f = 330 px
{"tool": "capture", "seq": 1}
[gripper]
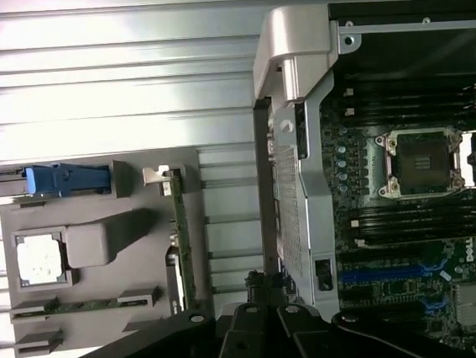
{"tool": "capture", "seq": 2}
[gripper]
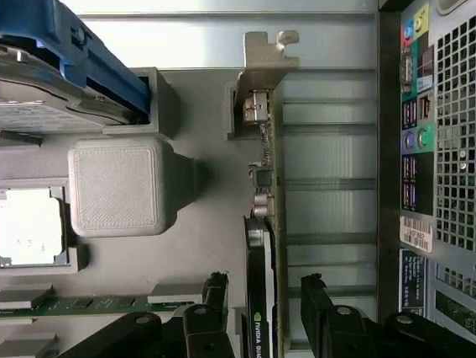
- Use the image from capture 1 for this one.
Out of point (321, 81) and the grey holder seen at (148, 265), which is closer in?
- point (321, 81)
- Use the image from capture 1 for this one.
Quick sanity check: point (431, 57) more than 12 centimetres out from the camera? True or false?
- true
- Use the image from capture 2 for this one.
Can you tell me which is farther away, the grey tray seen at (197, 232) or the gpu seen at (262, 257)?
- the grey tray
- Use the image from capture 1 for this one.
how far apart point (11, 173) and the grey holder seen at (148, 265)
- around 18.7 centimetres
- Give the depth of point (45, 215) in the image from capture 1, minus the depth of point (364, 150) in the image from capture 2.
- 12.2 centimetres
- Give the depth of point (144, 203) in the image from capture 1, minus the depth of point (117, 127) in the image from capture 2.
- 17.0 centimetres
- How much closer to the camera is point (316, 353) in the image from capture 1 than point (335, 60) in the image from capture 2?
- 15.8 centimetres
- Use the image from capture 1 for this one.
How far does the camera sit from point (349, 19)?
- around 20.4 centimetres
